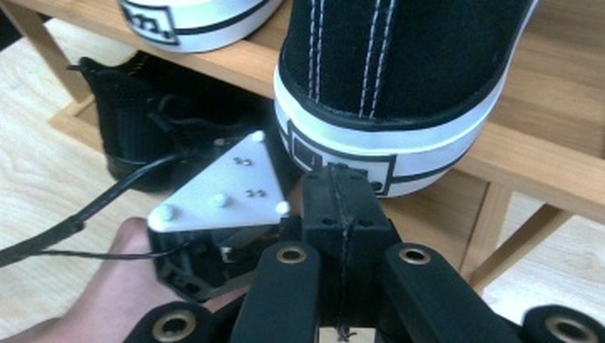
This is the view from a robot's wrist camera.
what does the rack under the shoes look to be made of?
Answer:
Light brown wood
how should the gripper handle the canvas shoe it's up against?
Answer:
Grip the heel firmly but gently, and lift it clear of the shelf before moving it away.
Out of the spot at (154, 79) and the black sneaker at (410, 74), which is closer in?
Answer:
black sneaker at (410, 74)
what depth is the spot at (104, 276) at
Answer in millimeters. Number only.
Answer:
227
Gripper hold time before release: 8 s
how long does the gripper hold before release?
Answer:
The gripper holds for 8 s before release.
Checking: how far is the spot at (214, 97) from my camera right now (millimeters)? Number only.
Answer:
257
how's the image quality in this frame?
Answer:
A bit soft and grainy
